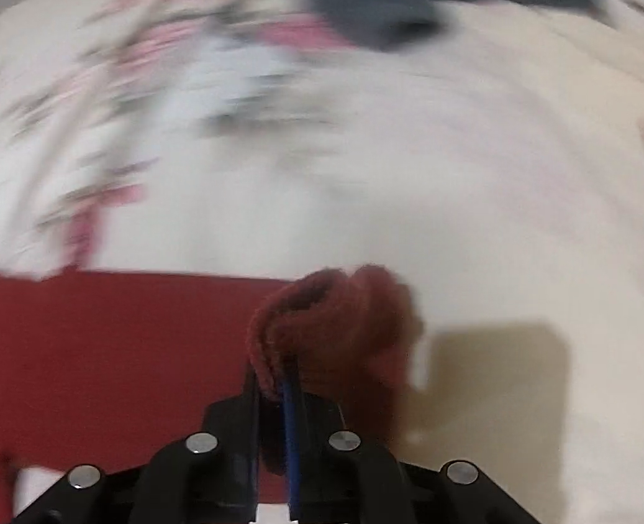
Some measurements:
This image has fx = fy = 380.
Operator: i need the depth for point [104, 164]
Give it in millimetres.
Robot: The depth is 295 mm.
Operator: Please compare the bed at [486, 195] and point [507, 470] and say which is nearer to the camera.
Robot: Point [507, 470] is nearer.
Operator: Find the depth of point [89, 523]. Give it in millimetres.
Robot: Somewhere near 46 mm.
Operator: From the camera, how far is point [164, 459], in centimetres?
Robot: Maybe 6.6 cm.
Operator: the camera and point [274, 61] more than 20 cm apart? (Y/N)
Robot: Y.
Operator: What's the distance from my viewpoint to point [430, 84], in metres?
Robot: Maybe 0.297 m.
